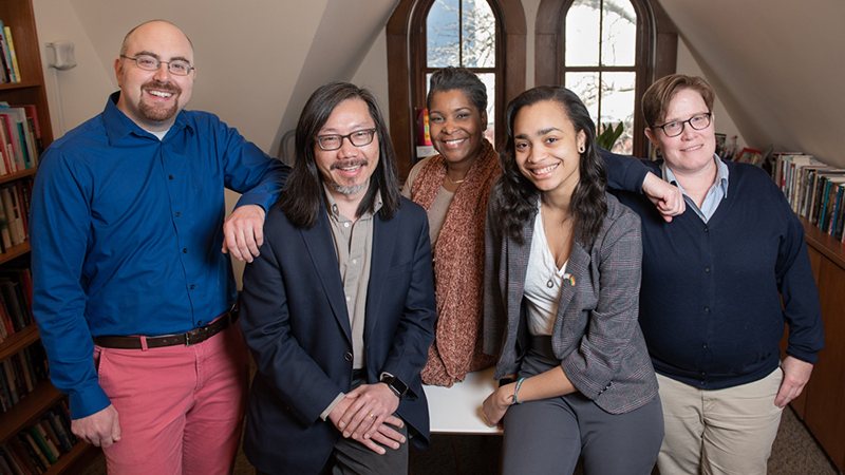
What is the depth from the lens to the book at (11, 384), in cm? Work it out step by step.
Opposite edges: (6, 360), (17, 402)
Actual size across the view ≈ 17.0 cm
Size in the image = √((17 − 6)² + (402 − 360)²) = 43 px
Focal length ≈ 620 px
Distance from the camera = focal length × actual size / size in the image = 620 × 17.0 / 43 = 245.1 cm
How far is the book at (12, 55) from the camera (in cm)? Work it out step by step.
Opposite edges: (0, 20), (15, 82)
Actual size across the view ≈ 24.3 cm
Size in the image = √((15 − 0)² + (82 − 20)²) = 64 px
Distance from the camera = focal length × actual size / size in the image = 620 × 24.3 / 64 = 235.4 cm
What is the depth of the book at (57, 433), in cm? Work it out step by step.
Opposite edges: (46, 413), (67, 452)
Actual size across the view ≈ 18.7 cm
Size in the image = √((67 − 46)² + (452 − 413)²) = 44 px
Distance from the camera = focal length × actual size / size in the image = 620 × 18.7 / 44 = 263.5 cm
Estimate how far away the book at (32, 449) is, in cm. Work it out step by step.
Opposite edges: (23, 431), (46, 468)
Actual size across the view ≈ 17.3 cm
Size in the image = √((46 − 23)² + (468 − 431)²) = 44 px
Distance from the camera = focal length × actual size / size in the image = 620 × 17.3 / 44 = 243.8 cm
